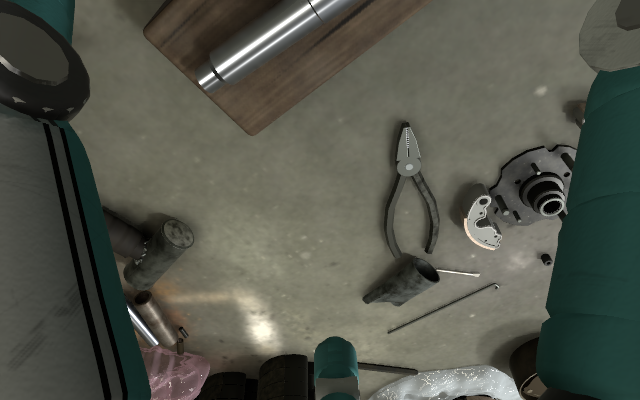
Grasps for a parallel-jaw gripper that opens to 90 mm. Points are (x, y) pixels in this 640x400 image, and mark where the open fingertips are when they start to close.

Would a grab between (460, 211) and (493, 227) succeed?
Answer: No

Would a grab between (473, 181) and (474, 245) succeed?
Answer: Yes

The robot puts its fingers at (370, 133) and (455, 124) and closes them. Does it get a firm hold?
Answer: No

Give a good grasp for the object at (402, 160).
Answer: [[369, 206], [450, 194]]

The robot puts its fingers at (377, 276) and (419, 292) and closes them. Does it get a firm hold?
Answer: Yes

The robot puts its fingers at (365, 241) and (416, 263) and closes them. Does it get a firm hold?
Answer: No

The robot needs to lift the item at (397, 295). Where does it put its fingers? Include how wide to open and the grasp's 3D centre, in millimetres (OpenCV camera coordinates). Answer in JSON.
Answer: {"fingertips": [[373, 280], [416, 300]], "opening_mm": 68, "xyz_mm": [90, 108, 552]}

